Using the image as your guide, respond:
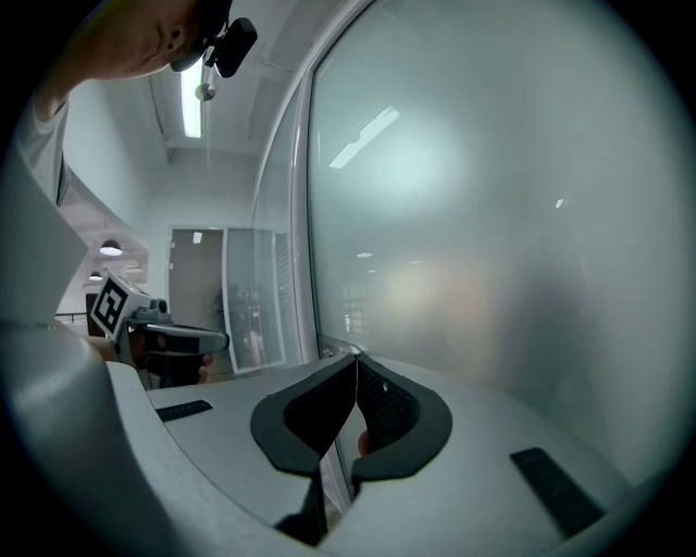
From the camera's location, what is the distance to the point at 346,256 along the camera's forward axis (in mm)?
305

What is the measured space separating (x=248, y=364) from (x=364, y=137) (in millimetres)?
2850

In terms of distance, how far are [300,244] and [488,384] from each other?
434 millimetres

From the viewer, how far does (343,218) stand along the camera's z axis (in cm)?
30.9

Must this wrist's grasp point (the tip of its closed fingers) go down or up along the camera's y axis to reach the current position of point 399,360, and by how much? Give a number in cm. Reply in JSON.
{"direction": "down", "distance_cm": 6.7}

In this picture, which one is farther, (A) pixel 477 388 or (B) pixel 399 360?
(B) pixel 399 360

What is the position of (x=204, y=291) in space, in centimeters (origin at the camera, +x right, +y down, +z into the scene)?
(-208.1, 22.0, 185.7)

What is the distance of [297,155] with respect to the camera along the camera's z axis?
1.426 feet

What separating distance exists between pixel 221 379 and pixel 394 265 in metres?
2.920

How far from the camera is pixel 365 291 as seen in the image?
26.5 cm

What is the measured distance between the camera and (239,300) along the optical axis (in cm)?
210.4

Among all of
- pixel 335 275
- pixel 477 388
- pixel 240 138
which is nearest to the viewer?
pixel 477 388

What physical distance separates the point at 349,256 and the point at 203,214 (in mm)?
2881

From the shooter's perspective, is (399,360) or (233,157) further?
(233,157)

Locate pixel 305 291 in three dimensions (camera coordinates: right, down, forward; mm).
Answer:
(-115, 38, 390)

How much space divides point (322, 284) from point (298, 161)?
1.262ft

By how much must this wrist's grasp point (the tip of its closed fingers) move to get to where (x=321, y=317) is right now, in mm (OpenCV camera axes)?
(-70, 51, 293)

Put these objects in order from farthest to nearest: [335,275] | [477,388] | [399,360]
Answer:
[335,275] → [399,360] → [477,388]

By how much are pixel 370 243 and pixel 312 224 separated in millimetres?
230

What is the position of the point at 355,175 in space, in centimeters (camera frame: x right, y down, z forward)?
(0.5, -18.3, 27.3)

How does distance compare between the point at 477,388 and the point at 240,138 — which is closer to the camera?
the point at 477,388

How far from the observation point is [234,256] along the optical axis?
2127 mm

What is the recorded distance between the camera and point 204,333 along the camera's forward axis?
0.153 meters

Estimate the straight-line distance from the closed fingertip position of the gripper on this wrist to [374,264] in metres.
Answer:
0.161

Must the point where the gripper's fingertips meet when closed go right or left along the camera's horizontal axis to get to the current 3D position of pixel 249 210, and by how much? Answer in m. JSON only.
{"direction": "left", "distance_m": 1.630}

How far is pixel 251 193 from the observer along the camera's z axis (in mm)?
2296

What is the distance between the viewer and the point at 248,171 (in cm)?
226.9
